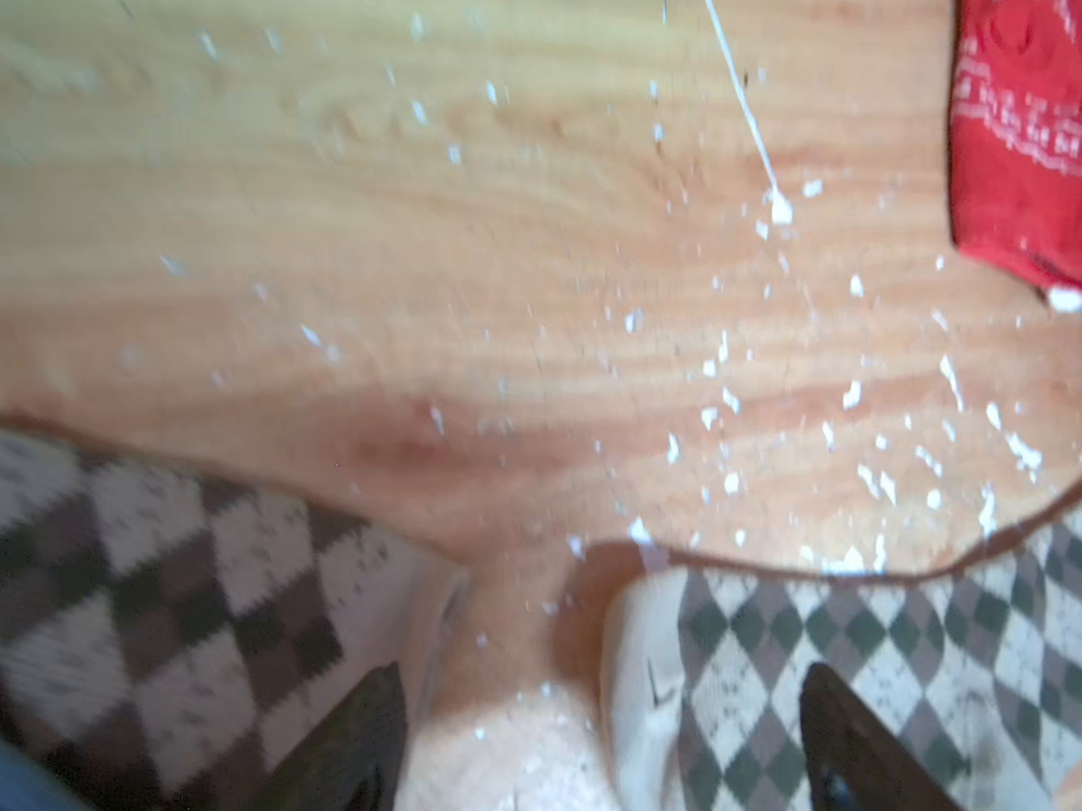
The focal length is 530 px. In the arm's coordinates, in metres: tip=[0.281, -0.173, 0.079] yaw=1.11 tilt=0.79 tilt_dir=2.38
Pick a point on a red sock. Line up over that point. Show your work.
Red sock: at (1024, 96)
Spot straight below the gripper: (534, 641)
Gap right in the picture ≈ 0.232 m
Gap up in the picture ≈ 0.223 m
Picture right, in the arm's axes = (cos(yaw), sin(yaw)) = (cos(1.11), sin(1.11)) = (0.445, 0.896)
Picture up, in the arm's axes = (-sin(yaw), cos(yaw)) = (-0.896, 0.445)
Move = gap right × picture right + gap up × picture up = 0.232 × (0.445, 0.896) + 0.223 × (-0.896, 0.445) = (-0.097, 0.307) m
New position = tip + move = (0.281, -0.173) + (-0.097, 0.307) = (0.184, 0.134) m
Distance to move = √((-0.097)² + 0.307²) = 0.322 m
Lined up to begin with (within 0.02 m)? 0.322 ≥ 0.02, so no
